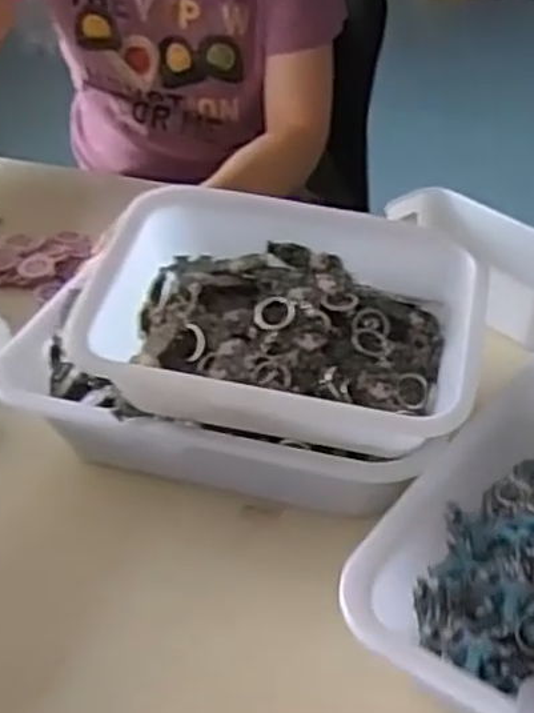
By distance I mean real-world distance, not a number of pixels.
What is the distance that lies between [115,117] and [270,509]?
725mm

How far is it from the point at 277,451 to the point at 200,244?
174 millimetres

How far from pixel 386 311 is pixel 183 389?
0.15m

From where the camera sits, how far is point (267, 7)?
3.407 feet

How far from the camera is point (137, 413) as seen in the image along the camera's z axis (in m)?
0.57

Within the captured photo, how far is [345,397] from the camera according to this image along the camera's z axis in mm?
539

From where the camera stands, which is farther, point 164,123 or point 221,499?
point 164,123

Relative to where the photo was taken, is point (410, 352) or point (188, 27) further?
point (188, 27)

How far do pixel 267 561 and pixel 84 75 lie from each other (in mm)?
801

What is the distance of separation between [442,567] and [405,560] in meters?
0.04

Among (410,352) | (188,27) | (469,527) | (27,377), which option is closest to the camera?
(469,527)

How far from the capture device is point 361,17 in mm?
1399

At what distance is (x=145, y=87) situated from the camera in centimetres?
111.1

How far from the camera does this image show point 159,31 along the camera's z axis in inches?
42.20

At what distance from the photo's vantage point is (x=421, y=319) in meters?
0.60

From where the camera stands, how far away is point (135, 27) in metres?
1.07

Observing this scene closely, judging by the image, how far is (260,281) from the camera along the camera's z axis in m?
0.58

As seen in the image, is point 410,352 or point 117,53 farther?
point 117,53

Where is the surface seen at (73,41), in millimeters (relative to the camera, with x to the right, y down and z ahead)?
(-228, -373, 1119)

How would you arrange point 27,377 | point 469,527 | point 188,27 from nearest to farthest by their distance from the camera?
point 469,527, point 27,377, point 188,27

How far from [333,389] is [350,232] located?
133mm

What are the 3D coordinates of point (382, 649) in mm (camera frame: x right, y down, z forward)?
(60, 154, 410)

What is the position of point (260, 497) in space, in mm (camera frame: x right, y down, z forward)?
(-5, 107, 617)
